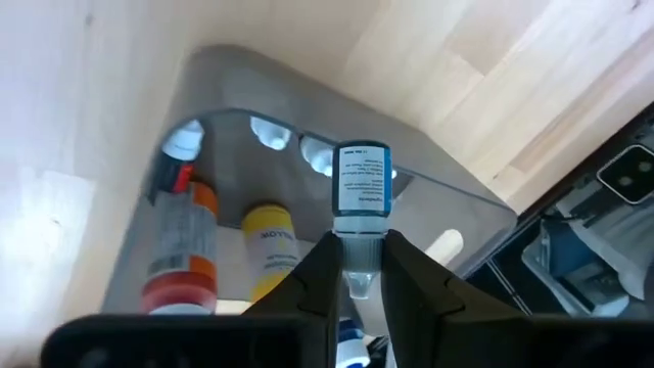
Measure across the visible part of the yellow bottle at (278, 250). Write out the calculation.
Physical size ~ 3.0 cm
Endpoints: (249, 254), (296, 248)
Size in pixels = sqrt((296 - 249)**2 + (254 - 248)**2) = 47 px
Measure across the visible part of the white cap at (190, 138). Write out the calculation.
Physical size ~ 2.1 cm
Endpoints: (173, 156), (202, 127)
Size in pixels = sqrt((202 - 173)**2 + (156 - 127)**2) = 41 px
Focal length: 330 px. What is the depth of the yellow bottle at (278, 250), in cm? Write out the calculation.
Distance from the camera = focal length * physical size / size in pixels = 330 * 3.0 / 47 = 21.1 cm
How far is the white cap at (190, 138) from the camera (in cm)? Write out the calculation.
Distance from the camera = focal length * physical size / size in pixels = 330 * 2.1 / 41 = 16.9 cm
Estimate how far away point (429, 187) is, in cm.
26.0
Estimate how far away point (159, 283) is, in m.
0.153
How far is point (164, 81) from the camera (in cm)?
16.6
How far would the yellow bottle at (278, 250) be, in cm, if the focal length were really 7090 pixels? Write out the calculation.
Distance from the camera = focal length * physical size / size in pixels = 7090 * 3.0 / 47 = 452.6 cm
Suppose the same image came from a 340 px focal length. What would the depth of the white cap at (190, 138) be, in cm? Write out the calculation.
Distance from the camera = focal length * physical size / size in pixels = 340 * 2.1 / 41 = 17.4 cm
